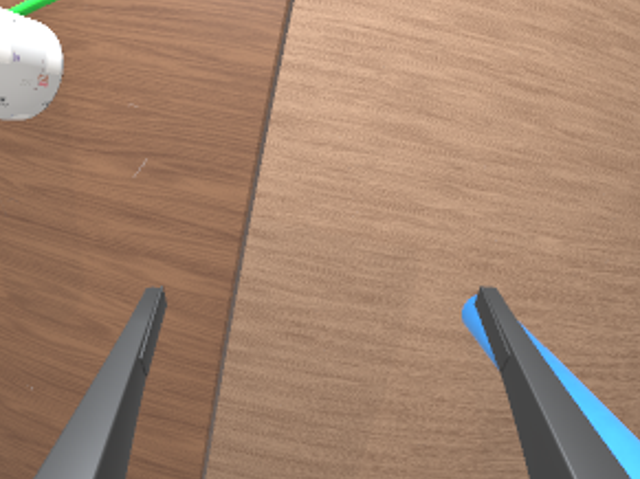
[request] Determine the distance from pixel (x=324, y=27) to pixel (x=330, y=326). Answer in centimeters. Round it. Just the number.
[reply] 64
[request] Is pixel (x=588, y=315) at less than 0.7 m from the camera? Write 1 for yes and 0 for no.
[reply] 0
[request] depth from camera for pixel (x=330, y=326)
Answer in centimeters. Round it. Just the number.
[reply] 106
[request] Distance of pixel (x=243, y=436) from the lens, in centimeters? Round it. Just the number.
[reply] 112
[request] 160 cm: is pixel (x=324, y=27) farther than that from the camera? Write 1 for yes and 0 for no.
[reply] 0
